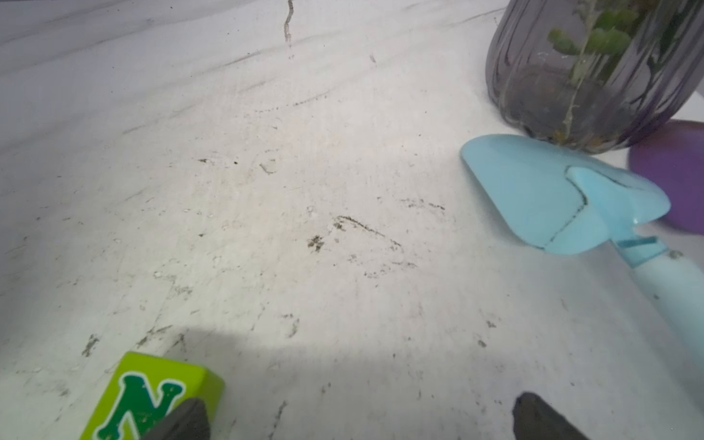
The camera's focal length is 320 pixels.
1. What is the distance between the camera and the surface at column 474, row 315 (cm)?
13.2 cm.
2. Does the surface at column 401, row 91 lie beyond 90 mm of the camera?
Yes.
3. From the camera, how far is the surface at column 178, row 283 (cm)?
14.2 cm.
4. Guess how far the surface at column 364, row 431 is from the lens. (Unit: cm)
10.9 cm.
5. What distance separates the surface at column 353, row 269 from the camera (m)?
0.145 m.
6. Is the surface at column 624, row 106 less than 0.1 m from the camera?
No.
